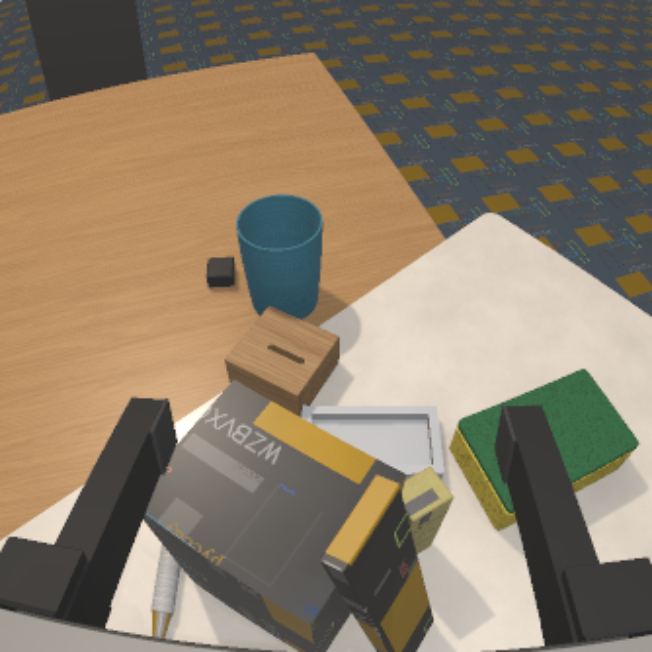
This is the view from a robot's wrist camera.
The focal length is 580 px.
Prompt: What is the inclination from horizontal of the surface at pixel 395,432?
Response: About 0°

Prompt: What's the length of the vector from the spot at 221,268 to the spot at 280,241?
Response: About 5.9 cm

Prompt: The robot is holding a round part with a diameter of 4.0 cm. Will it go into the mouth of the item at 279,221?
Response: Yes

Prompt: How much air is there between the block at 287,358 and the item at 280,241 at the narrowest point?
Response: About 0.9 cm

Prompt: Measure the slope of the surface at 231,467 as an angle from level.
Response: About 0°

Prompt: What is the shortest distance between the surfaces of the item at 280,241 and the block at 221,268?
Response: About 1.7 cm

